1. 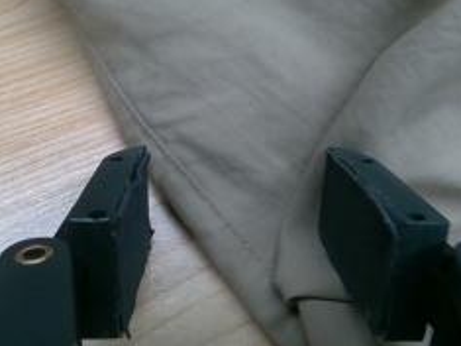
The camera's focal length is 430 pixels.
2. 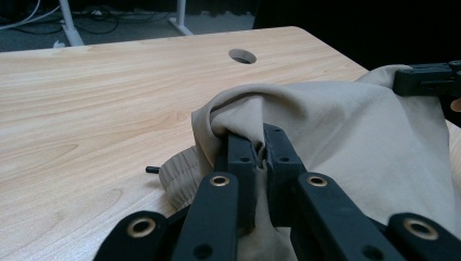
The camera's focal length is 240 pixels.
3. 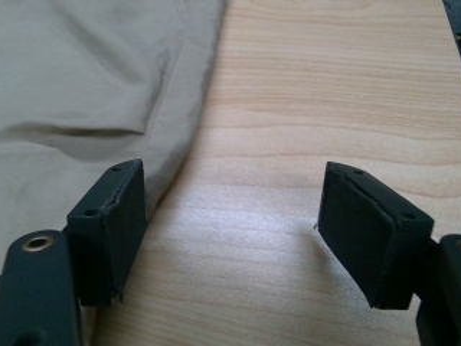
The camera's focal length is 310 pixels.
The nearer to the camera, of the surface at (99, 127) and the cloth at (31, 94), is the surface at (99, 127).
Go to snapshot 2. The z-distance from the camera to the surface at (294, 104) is 12.1 cm.
